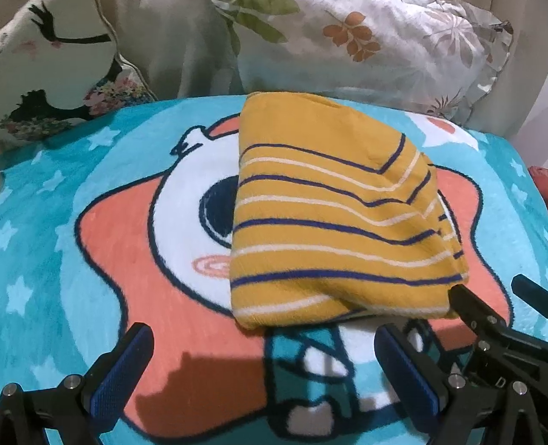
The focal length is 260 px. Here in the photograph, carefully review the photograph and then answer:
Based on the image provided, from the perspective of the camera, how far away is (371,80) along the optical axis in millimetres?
343

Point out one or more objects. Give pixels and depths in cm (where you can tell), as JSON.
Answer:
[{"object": "bird-print cushion", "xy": [38, 70]}, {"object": "floral pillow", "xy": [365, 44], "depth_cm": 28.6}, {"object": "teal cartoon blanket", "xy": [34, 270]}]

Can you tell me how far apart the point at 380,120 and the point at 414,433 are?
0.408 meters

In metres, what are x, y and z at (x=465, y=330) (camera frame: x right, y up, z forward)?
(0.203, -0.106, 0.201)

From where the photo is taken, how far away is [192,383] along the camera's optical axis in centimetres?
17.0

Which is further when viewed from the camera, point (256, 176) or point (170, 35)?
point (170, 35)

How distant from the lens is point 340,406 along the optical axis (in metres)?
0.166

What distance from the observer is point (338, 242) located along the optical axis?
6.93 inches

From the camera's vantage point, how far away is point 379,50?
29.1 centimetres

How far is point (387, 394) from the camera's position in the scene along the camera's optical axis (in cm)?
17.1

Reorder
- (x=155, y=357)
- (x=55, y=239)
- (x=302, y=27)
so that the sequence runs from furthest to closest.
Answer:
(x=302, y=27) → (x=55, y=239) → (x=155, y=357)

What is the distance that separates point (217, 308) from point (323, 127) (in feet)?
0.698

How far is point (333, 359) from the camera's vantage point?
0.188 meters

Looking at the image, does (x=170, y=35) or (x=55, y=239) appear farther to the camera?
(x=170, y=35)

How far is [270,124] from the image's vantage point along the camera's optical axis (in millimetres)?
264

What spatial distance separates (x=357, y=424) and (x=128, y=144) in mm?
412

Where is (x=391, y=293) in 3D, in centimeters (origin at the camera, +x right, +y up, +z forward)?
(7.8, -4.4, 15.4)

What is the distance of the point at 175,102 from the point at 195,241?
10.00 inches
